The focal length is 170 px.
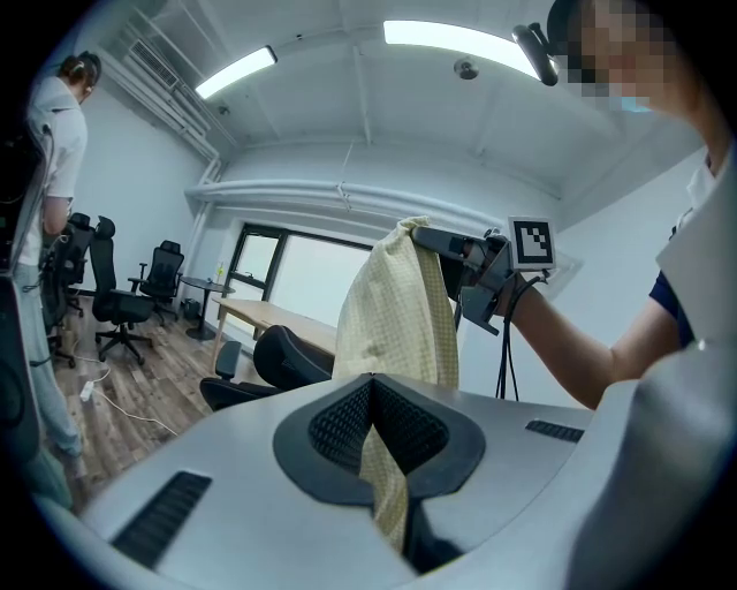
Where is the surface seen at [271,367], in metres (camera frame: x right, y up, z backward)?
(-0.159, -0.119, -0.245)

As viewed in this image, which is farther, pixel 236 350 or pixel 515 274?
pixel 236 350

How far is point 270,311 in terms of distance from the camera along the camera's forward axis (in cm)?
167.6

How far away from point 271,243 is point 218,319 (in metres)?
1.703

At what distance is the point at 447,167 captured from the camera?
187.9 centimetres

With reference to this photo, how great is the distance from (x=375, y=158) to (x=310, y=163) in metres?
0.970

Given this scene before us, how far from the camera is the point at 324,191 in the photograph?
5.338 feet

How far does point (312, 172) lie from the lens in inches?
83.16

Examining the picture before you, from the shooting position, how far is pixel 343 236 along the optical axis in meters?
2.266

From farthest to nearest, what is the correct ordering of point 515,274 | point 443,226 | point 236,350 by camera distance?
point 443,226 → point 236,350 → point 515,274

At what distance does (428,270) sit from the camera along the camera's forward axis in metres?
0.257

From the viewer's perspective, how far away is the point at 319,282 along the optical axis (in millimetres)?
2434

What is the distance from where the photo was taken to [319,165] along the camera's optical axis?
2111mm

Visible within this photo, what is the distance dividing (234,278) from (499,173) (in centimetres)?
453.0

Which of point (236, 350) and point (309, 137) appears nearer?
point (236, 350)

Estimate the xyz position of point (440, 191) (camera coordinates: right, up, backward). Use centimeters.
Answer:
(85.2, 122.8, -186.5)

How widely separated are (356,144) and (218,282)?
3.114 meters

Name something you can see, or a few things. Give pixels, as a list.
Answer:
- chair (276, 360)
- cloth (389, 490)
